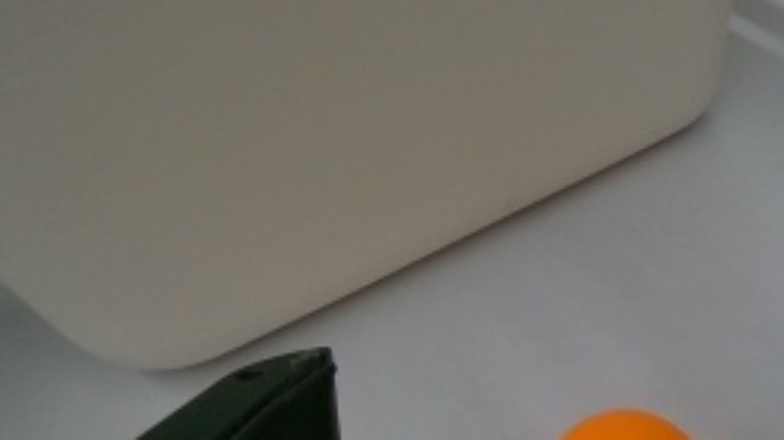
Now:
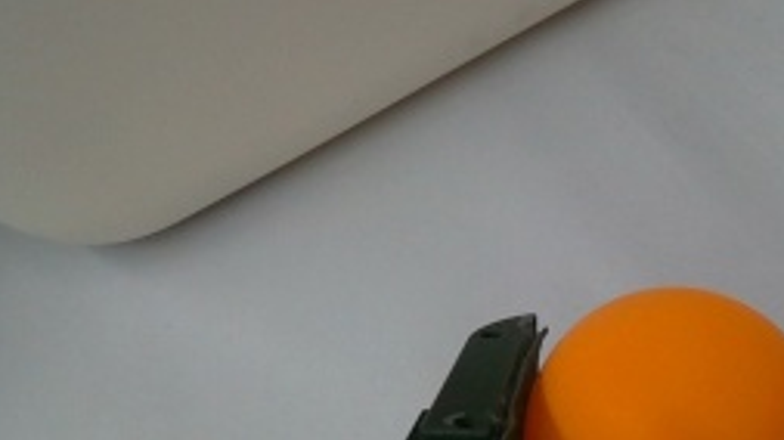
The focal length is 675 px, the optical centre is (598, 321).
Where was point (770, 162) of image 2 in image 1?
[698, 316]
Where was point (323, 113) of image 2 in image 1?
[347, 271]
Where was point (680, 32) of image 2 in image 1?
[628, 217]
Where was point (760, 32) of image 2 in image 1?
[690, 219]
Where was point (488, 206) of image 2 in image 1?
[475, 346]
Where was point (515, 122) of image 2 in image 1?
[499, 282]
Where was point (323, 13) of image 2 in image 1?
[365, 202]
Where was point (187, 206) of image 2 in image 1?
[227, 342]
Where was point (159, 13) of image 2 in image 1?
[252, 201]
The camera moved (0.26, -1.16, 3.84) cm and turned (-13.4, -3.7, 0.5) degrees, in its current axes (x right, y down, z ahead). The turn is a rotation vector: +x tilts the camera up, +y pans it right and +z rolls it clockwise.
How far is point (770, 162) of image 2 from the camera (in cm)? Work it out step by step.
Match in image 1: (698, 316)
Lens distortion: small
With the camera's turn undone = (698, 316) rotated by (13.4, 3.7, -0.5) degrees = (746, 153)
Shift in x = 746 - 770 = -24 px
Pixels from centre = 746 - 598 = 148 px
Depth = (focal length · move right - pixels from centre · move ahead) / shift = (675 · 0.26 - 148 · 3.84) / (-24) = (175.5 - 568.32) / (-24) = -392.82 / (-24) = 16.4 cm
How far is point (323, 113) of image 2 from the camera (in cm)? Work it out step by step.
Match in image 1: (347, 271)
Lens distortion: small
With the camera's turn undone = (347, 271) rotated by (13.4, 3.7, -0.5) degrees = (384, 111)
Shift in x = 384 - 323 = 61 px
Pixels from centre = 384 - 598 = -214 px
Depth = (focal length · move right - pixels from centre · move ahead) / shift = (675 · 0.26 - (-214) · 3.84) / 61 = (175.5 - (-821.76)) / 61 = 997.26 / 61 = 16.3 cm
